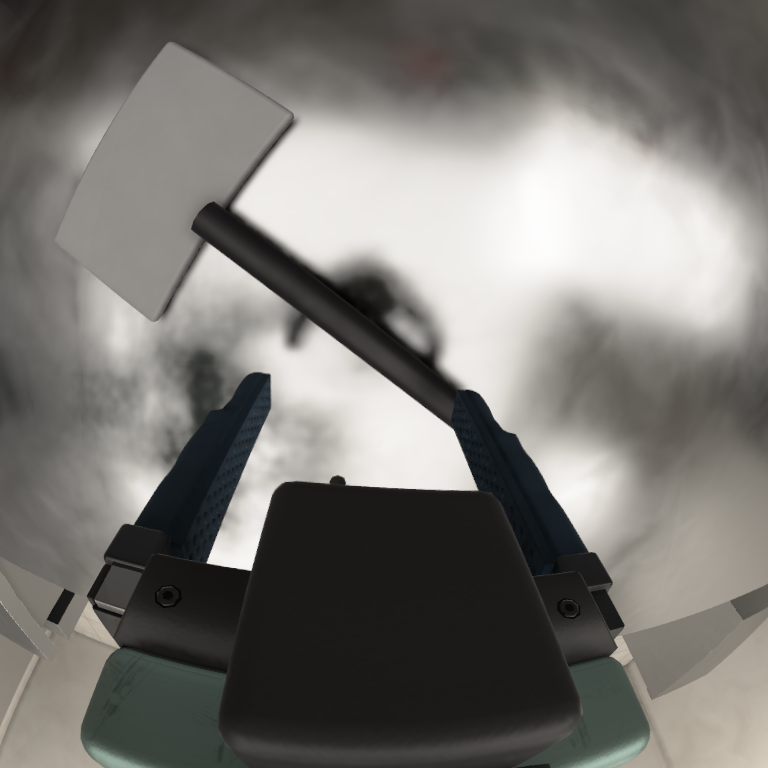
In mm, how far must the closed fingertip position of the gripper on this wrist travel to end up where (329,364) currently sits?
44

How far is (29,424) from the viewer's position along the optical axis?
0.687 ft

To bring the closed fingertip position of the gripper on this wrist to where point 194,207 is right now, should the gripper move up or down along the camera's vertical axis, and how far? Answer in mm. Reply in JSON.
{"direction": "up", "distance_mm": 92}

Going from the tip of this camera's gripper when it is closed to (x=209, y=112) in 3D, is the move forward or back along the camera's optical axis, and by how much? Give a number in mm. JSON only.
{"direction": "back", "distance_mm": 29}

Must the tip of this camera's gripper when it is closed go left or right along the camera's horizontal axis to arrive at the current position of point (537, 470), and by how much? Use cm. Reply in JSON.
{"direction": "right", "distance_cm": 5.7}

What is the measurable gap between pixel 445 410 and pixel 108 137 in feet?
0.763

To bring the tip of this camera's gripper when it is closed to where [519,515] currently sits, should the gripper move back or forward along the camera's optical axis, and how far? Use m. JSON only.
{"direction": "back", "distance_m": 0.073}

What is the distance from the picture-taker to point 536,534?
87 millimetres

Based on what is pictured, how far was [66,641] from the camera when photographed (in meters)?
1.860

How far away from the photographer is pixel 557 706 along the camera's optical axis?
0.022m

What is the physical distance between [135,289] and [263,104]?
0.114 metres

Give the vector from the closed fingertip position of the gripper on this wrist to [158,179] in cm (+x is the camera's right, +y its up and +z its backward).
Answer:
(-10.3, 10.8, 1.8)

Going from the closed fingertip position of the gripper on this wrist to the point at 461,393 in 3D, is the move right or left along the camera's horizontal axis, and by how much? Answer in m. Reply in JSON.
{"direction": "right", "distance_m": 0.042}

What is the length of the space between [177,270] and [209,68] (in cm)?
10.6

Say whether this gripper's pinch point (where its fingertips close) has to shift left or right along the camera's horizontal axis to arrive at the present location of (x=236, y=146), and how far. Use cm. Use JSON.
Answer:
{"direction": "left", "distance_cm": 6.0}

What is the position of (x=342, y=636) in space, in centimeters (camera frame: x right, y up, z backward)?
(-0.4, -2.2, -2.9)

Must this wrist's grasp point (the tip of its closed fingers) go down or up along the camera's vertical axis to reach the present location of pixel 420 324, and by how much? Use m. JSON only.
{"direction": "up", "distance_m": 0.037}

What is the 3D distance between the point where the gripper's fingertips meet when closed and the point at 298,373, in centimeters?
5.3

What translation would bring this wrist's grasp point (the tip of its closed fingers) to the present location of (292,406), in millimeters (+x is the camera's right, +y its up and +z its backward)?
(-42, -6, -44)

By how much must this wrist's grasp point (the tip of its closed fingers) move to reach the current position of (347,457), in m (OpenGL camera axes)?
(-0.013, -0.038, -0.059)
